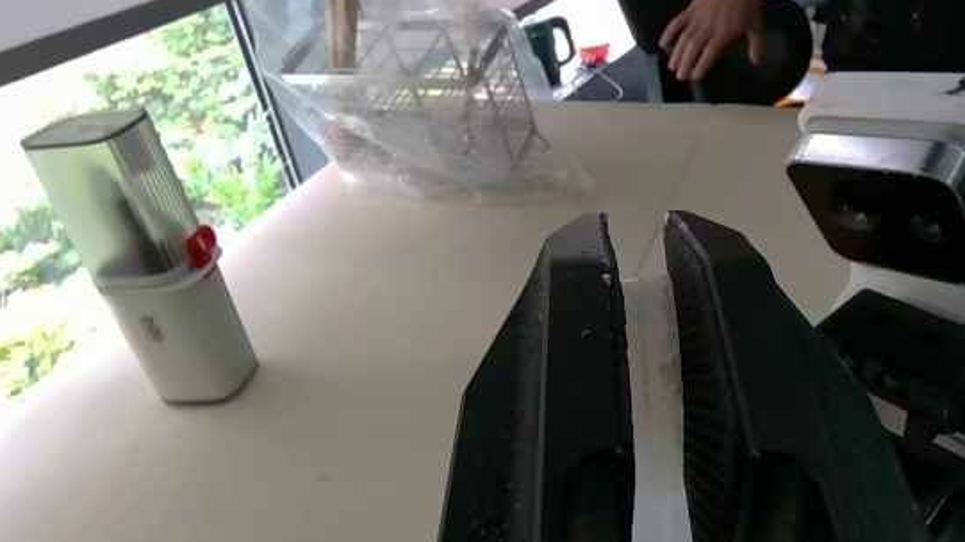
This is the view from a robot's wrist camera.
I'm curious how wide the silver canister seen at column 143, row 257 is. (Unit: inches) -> 2.9 in
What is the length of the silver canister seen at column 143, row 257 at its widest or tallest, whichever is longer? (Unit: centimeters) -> 19.8 cm
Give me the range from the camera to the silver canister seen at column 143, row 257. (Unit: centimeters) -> 42.2 cm
